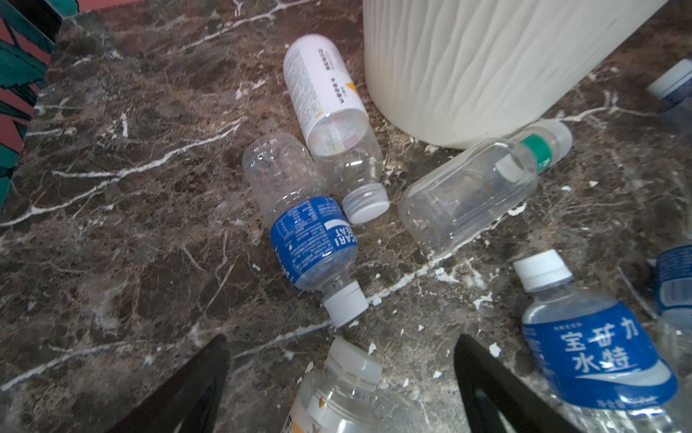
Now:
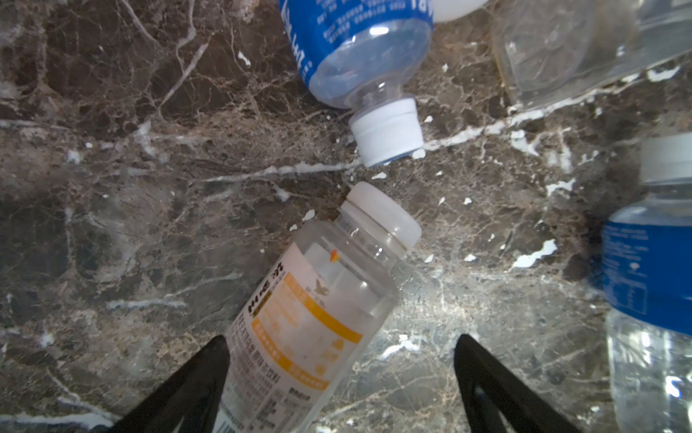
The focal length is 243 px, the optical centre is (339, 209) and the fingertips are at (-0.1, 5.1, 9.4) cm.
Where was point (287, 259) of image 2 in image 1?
[293, 411]
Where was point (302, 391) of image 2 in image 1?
out of view
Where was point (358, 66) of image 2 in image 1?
[318, 275]
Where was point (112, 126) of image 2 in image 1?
[174, 332]
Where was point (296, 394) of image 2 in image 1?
out of view
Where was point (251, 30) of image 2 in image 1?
[259, 249]
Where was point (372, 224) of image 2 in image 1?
[345, 372]
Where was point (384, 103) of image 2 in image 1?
[339, 289]
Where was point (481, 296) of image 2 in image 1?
[457, 408]
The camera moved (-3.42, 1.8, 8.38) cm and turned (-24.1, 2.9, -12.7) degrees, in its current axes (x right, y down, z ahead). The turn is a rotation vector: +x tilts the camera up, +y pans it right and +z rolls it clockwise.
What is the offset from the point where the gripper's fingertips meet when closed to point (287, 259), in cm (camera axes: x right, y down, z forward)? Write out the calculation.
Same point in image 1: (293, 411)
Lens distortion: small, but non-square pixels can throw off triangulation
Depth ≈ 10.9 cm
Right of the camera = (x - centre x) · depth / focal length = (287 - 339) · 10.9 / 243 = -2.3 cm
Down from the camera = (y - centre y) · depth / focal length = (259 - 209) · 10.9 / 243 = 2.2 cm
From the fingertips = (right, down, depth) - fingertips = (-2.3, 2.2, 10.9) - (-0.1, 5.1, 9.4) = (-2.2, -2.9, 1.5) cm
Would the fingertips close on that exact spot? no
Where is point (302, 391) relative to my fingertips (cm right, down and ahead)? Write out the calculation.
Same point in image 1: out of view, so can't triangulate
Depth ≈ 9.6 cm
Right of the camera ≈ -1.5 cm
Down from the camera ≈ 6.7 cm
From the fingertips = (right, down, depth) - fingertips = (-1.5, 6.7, 9.6) - (-0.1, 5.1, 9.4) = (-1.4, 1.6, 0.2) cm
Would the fingertips close on that exact spot? maybe
